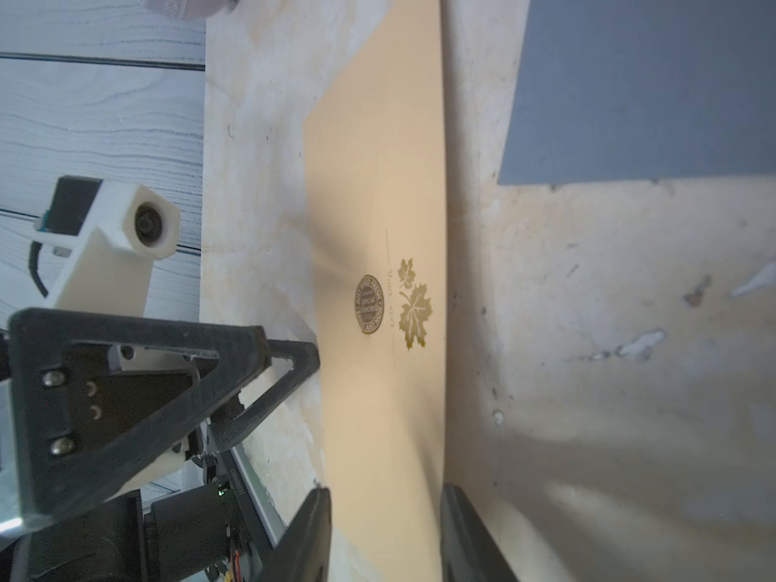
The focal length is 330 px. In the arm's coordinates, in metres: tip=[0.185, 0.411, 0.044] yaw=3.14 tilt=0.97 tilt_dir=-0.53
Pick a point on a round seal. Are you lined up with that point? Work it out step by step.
Round seal: pixel (369, 294)
Spot straight below the gripper: (438, 472)
Error right in the image ~ -0.037 m
Error up in the image ~ 0.055 m
Image right, in the arm's axes = (cos(yaw), sin(yaw)) = (cos(3.14), sin(3.14)) = (-1.000, 0.002)
Image up, in the arm's axes = (-sin(yaw), cos(yaw)) = (-0.002, -1.000)
Move = error right * image right + error up * image up = -0.037 * (-1.000, 0.002) + 0.055 * (-0.002, -1.000) = (0.037, -0.055) m
New position = tip + move = (0.185, 0.411) + (0.037, -0.055) = (0.222, 0.356) m
Length of the move = sqrt(0.037**2 + (-0.055)**2) = 0.066 m
Lined up (within 0.02 m)? 0.066 >= 0.02, so no
